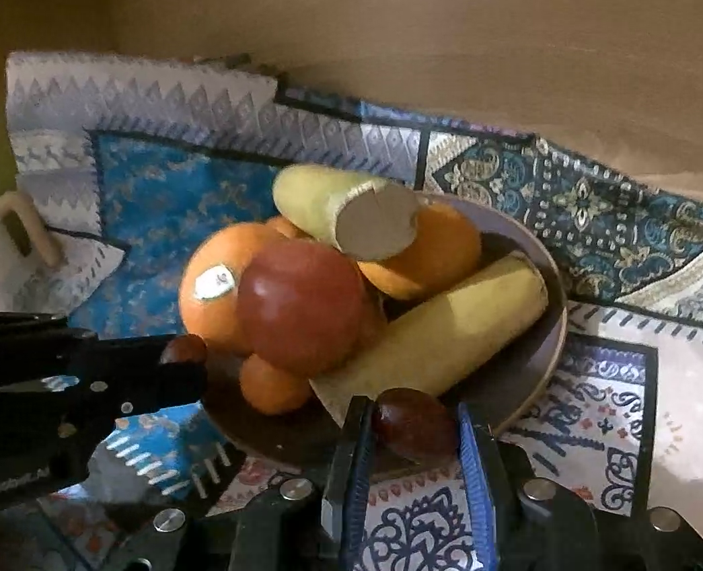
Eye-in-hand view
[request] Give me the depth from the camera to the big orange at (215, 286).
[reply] 17.0 cm
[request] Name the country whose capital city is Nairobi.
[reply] Nairobi is the capital of Kenya.
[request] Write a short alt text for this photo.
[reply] Robot grippers near a fruit dish
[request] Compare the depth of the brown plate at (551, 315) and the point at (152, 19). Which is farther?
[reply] the point at (152, 19)
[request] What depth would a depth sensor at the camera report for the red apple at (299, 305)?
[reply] 13.4 cm
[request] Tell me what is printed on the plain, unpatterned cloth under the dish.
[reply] The cloth under the dish isn't plain; it is covered in a patchwork of varied patterns.
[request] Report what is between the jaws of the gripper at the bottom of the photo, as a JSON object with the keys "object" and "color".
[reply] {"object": "small oval item resembling a grape", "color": "dark red"}
